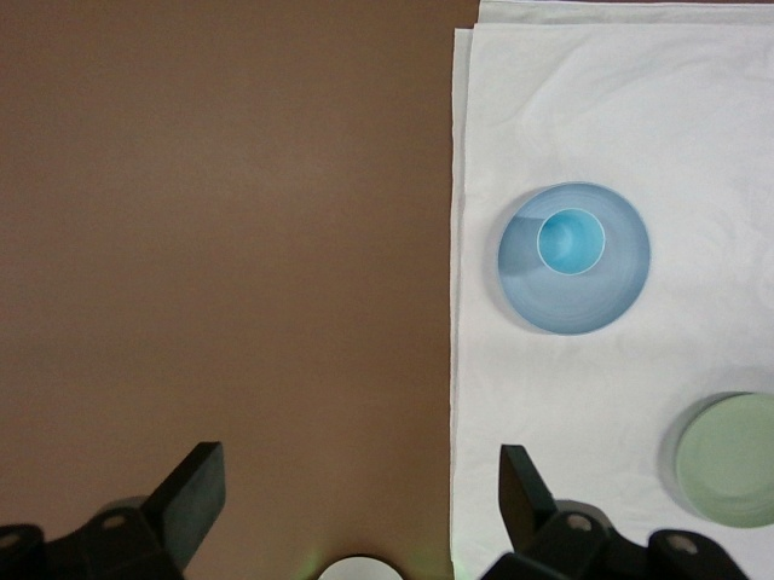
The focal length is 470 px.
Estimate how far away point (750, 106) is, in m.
0.585
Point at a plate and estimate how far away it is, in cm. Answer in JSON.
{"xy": [611, 284], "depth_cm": 61.7}
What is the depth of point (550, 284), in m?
0.621
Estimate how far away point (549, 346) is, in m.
0.640
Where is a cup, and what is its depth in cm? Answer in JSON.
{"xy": [571, 242], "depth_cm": 60.9}
